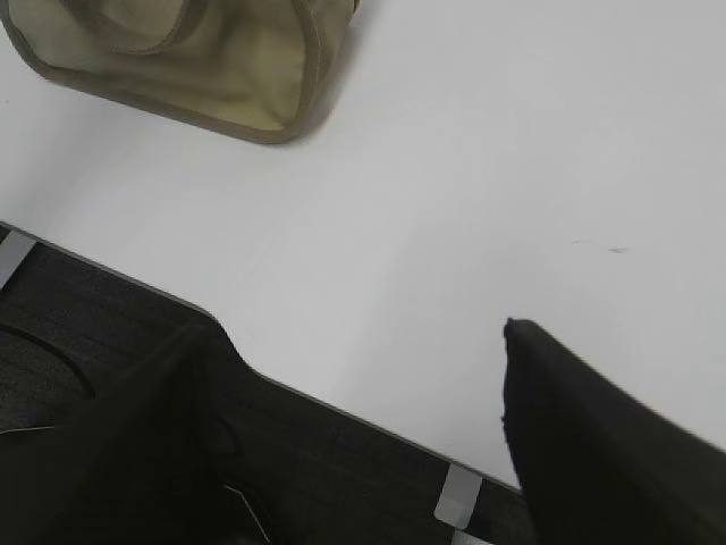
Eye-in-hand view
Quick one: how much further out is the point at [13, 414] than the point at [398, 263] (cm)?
79.2 cm

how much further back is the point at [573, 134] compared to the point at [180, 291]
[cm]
5.7 cm

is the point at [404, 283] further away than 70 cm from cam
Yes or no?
No

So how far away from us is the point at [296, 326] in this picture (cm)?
35.8 cm

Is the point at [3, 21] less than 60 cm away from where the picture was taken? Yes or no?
Yes

